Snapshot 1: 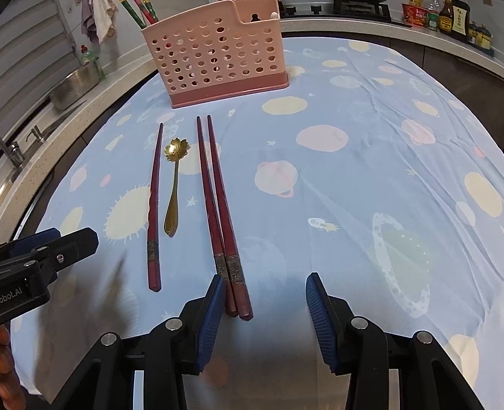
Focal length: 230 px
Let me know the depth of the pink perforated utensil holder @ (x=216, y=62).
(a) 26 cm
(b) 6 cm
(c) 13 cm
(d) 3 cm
a
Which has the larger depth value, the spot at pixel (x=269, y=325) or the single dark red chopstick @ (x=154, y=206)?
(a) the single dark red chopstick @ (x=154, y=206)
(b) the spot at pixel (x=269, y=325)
a
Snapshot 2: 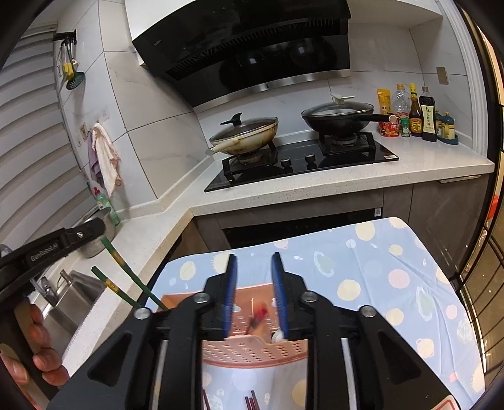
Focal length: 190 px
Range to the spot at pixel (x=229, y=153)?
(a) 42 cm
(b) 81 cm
b
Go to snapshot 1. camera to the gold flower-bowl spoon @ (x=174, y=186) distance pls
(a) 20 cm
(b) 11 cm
a
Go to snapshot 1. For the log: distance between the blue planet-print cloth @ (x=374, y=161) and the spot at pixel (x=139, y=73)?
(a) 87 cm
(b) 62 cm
b
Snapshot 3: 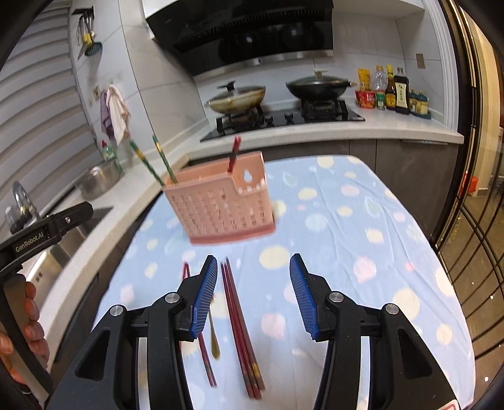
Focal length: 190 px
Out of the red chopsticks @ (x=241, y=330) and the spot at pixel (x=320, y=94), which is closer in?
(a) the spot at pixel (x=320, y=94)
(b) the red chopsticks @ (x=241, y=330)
b
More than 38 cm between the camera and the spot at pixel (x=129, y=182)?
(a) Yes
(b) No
a
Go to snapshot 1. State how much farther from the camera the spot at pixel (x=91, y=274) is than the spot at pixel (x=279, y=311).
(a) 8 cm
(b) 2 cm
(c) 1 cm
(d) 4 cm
d
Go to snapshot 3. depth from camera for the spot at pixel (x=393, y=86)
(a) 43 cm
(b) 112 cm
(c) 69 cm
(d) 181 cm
c
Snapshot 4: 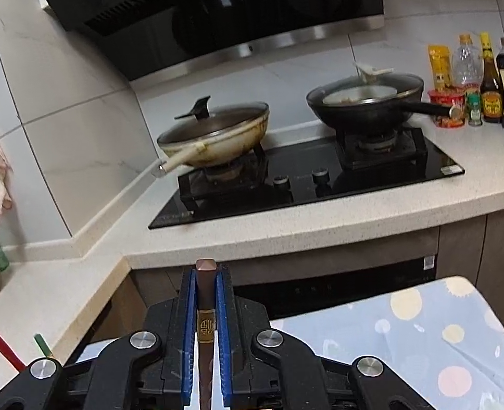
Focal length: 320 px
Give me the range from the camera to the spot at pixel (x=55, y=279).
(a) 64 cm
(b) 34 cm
a
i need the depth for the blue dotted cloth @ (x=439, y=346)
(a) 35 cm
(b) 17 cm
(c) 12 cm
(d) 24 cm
a
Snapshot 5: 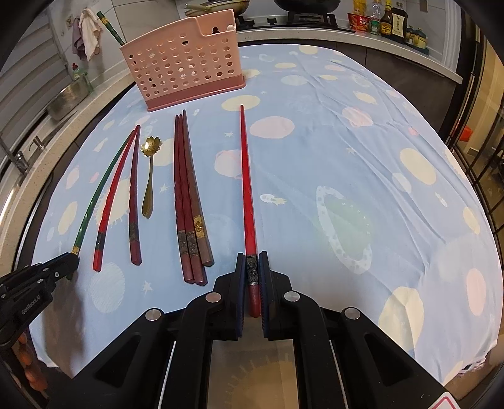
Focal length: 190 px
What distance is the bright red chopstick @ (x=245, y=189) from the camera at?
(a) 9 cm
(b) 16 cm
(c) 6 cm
b
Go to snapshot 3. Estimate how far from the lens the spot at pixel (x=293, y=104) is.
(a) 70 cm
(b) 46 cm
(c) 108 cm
c
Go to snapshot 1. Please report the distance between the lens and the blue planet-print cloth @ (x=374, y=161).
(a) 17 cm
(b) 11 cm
a
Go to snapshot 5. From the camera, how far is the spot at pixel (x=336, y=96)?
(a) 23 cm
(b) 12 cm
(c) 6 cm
a
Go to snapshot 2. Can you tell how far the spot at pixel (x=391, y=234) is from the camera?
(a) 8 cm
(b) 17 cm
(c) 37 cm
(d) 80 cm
c
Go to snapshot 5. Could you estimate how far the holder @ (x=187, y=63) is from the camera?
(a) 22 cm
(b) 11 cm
a
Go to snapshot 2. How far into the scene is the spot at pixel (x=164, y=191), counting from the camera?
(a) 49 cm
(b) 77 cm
b
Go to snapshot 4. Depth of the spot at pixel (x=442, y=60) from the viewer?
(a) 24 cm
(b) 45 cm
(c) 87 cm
c
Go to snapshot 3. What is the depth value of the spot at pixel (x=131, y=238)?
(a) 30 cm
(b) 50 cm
b
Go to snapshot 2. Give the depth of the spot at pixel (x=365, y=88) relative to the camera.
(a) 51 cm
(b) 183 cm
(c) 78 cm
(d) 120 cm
c
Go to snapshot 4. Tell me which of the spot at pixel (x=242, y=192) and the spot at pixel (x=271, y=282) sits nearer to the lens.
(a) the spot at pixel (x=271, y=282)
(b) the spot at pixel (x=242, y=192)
a
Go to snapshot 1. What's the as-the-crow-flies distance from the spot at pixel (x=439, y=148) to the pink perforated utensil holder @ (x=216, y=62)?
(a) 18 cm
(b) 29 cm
b
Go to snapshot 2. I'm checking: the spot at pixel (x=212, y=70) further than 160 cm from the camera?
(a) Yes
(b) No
b
